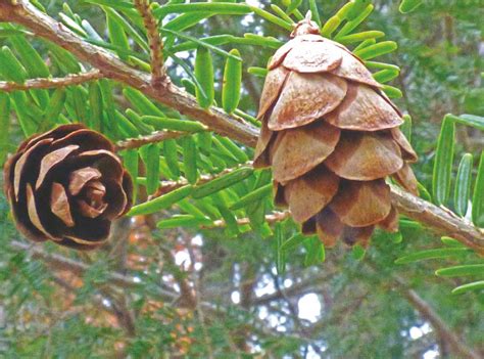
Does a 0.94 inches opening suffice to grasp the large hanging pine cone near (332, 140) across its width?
yep
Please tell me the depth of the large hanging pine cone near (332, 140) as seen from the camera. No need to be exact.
Around 4 inches.
